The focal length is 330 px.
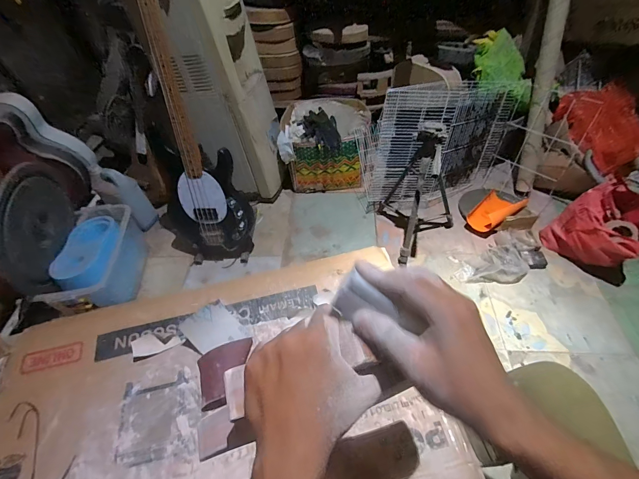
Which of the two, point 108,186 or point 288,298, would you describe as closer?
point 288,298

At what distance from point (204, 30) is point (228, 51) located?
3.59 inches

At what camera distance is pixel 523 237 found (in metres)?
1.271

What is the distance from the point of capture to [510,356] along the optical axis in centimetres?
107.1

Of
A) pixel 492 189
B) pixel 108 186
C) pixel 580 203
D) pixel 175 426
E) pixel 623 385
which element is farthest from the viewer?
pixel 492 189

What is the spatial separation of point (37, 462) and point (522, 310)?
1.372 meters

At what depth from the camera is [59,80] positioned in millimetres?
1595

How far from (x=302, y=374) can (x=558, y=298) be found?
1.271 meters

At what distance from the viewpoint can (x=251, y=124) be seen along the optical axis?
4.337 feet

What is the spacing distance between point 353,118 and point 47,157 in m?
1.296

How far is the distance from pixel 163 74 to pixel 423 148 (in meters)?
0.841

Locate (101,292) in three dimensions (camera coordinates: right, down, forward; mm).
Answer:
(-780, 189, 1176)

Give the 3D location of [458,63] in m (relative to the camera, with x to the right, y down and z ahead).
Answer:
(0.632, -0.796, 1.488)

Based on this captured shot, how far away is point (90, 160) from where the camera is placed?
147.0cm

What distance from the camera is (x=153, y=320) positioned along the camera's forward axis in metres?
0.762

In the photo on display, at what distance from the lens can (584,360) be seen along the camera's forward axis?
3.430 ft

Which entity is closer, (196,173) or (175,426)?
(175,426)

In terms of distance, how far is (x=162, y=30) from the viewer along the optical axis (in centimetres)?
99.1

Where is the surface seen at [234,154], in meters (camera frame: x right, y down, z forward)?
(-0.346, -0.346, 1.340)

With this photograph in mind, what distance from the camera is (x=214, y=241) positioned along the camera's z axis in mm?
1295

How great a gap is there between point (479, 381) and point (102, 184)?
1.540 m

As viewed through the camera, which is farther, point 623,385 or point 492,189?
point 492,189

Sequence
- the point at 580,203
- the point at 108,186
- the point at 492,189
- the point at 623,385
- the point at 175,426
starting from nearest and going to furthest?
the point at 175,426 < the point at 623,385 < the point at 580,203 < the point at 108,186 < the point at 492,189
